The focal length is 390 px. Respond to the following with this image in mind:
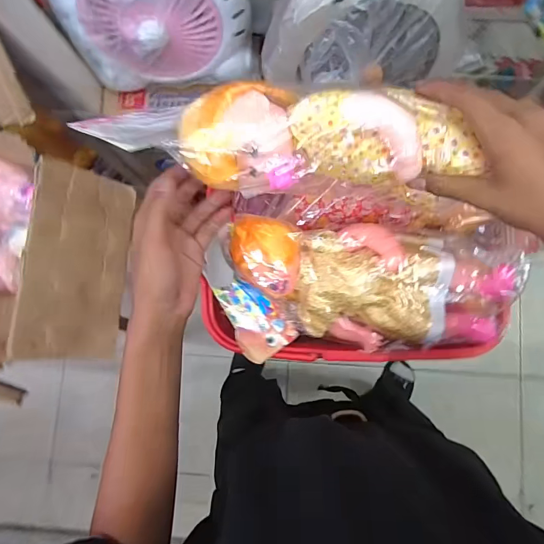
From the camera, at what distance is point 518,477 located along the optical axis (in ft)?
3.893

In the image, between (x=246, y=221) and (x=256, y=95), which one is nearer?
(x=256, y=95)

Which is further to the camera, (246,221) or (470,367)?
(470,367)

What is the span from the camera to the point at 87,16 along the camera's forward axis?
0.512 metres

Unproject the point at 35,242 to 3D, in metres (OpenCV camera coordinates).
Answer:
(-0.302, -0.039, 0.510)

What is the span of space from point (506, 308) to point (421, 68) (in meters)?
0.336

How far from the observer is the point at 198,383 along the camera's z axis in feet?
4.820

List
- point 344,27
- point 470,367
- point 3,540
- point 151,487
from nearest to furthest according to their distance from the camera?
point 151,487 → point 344,27 → point 470,367 → point 3,540

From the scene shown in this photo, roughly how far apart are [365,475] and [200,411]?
1.238 m

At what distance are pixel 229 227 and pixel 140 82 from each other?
0.343m

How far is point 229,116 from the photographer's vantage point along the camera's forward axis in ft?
0.952

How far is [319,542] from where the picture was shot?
30.1 cm

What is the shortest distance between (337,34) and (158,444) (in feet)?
1.562

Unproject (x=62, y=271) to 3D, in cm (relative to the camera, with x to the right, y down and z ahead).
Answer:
(-28.4, -0.1, 53.8)

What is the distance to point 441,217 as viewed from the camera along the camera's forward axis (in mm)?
472

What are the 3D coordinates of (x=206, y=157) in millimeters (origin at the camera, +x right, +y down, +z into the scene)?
(-49, -87, 297)

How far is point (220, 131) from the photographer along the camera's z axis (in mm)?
289

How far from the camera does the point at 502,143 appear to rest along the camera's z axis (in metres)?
0.264

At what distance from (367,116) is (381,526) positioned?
12.52 inches

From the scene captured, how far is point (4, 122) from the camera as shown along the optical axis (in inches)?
20.38

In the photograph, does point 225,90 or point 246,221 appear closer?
point 225,90

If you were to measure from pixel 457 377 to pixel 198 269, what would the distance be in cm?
116.3

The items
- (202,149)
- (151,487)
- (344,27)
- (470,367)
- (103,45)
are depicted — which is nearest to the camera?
(202,149)
